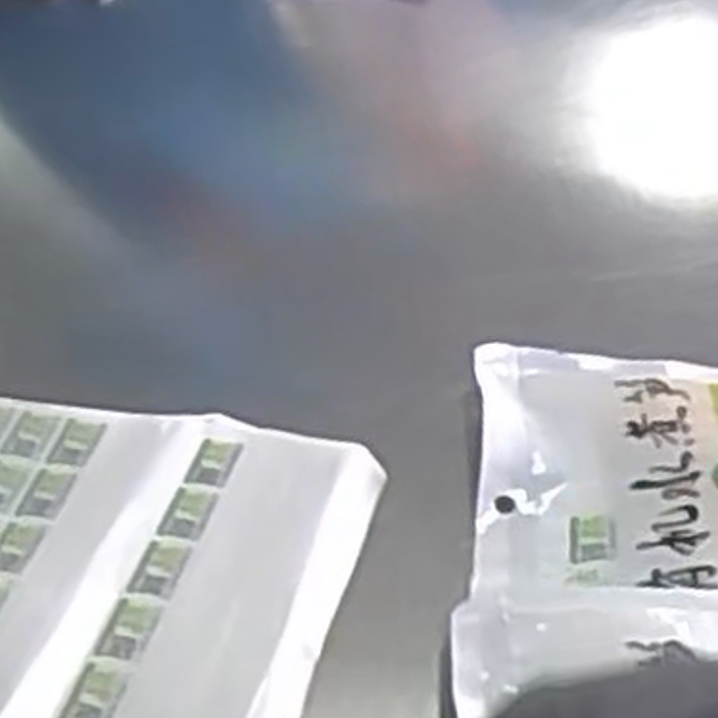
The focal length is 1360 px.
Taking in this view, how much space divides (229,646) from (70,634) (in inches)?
2.18

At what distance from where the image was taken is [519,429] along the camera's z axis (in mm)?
554

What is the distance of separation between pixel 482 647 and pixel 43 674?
0.479 ft

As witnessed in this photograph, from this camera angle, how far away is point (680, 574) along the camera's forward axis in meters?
0.478

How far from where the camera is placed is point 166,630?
1.556 ft

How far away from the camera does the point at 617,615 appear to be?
1.524ft

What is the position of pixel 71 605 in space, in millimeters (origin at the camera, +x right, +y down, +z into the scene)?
(-100, 85, 481)

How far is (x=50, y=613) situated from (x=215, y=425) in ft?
0.347

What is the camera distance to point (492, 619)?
0.470 metres

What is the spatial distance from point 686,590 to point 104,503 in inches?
8.47

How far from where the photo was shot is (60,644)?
46.9 centimetres

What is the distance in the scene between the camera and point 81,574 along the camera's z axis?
19.43 inches

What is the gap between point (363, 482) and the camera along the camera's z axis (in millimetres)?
530

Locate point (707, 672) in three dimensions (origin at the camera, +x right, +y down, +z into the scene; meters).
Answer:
(0.075, 0.067, 0.301)

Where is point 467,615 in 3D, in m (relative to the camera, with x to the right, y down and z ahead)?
(0.037, 0.087, 0.474)

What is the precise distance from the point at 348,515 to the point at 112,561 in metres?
0.088

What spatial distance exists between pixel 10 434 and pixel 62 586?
0.086m

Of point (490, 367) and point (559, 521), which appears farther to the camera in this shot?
point (490, 367)

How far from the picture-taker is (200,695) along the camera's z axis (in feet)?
1.484
